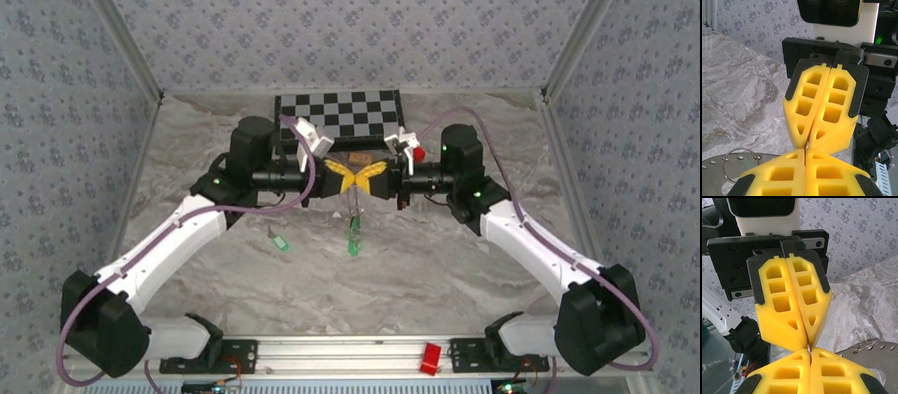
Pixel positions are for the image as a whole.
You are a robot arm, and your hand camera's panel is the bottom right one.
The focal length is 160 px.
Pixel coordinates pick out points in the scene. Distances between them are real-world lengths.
[INFO] Distance (pixel (x=824, y=217), pixel (x=894, y=220)): 12.0 inches.
[INFO] estimated depth of pixel (x=824, y=217): 24.6 inches.
[INFO] camera range to pixel (x=893, y=215): 25.1 inches.
